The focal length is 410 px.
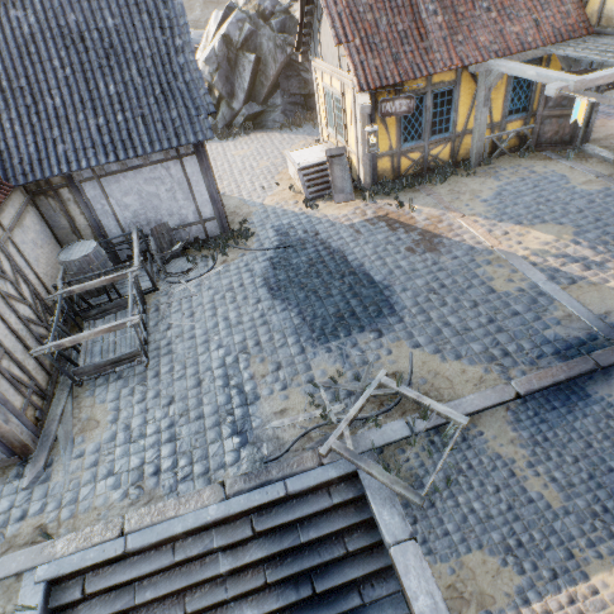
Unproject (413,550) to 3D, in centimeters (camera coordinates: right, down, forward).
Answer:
(129, 294, 509)

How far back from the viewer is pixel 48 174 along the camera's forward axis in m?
8.18

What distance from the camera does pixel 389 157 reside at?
11.5 metres

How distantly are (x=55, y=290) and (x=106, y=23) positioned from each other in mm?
5906

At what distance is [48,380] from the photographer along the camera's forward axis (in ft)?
25.6

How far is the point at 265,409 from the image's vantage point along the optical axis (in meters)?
6.85

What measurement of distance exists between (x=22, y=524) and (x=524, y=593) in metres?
6.69

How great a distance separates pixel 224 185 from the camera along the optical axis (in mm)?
13822

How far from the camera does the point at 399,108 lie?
10.1m

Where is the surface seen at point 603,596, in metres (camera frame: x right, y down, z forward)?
(3.17, 3.10, 4.56)

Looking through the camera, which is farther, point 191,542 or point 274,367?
point 274,367

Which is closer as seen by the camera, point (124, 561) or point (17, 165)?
point (124, 561)

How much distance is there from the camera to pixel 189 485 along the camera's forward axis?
6063 millimetres

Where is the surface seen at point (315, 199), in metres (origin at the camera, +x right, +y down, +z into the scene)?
(0.26, -3.27, 12.09)

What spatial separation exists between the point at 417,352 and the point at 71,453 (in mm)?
6097

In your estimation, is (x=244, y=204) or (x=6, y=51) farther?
(x=244, y=204)

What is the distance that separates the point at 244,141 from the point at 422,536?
52.1ft

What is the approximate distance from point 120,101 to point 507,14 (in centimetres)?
991

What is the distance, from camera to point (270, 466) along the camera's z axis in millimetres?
6044

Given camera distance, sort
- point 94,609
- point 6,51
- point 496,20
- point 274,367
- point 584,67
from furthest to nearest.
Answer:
point 584,67, point 496,20, point 6,51, point 274,367, point 94,609

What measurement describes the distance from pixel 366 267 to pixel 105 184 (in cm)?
650

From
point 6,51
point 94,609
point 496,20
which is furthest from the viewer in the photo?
point 496,20

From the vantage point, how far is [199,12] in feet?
138
